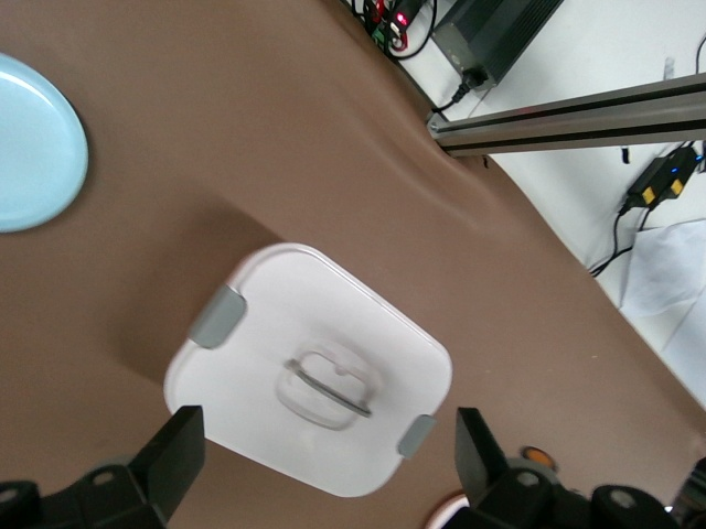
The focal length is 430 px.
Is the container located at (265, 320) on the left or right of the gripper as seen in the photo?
Left

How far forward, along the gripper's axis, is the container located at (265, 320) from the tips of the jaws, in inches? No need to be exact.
Approx. 12 in

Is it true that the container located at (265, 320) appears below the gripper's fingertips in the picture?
No

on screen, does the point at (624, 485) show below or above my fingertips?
Below

